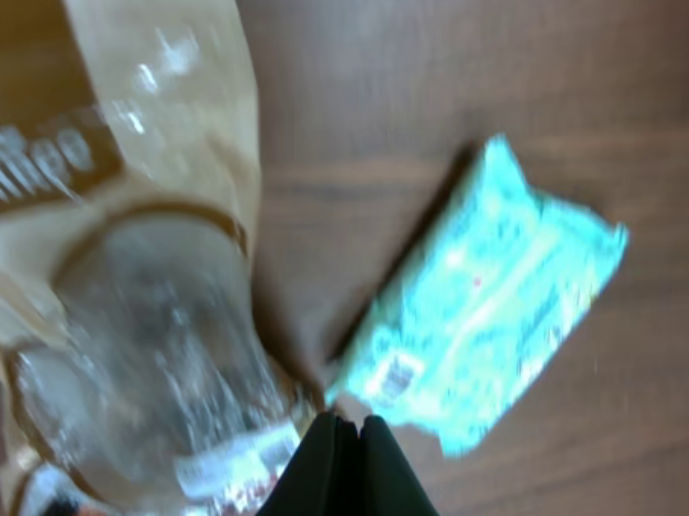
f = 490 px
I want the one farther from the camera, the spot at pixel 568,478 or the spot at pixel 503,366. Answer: spot at pixel 568,478
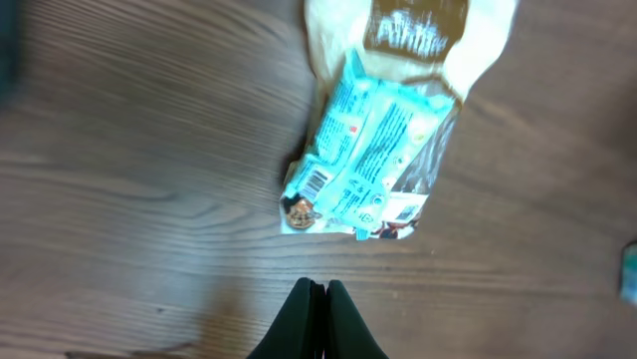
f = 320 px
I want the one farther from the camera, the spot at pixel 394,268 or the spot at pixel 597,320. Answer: spot at pixel 597,320
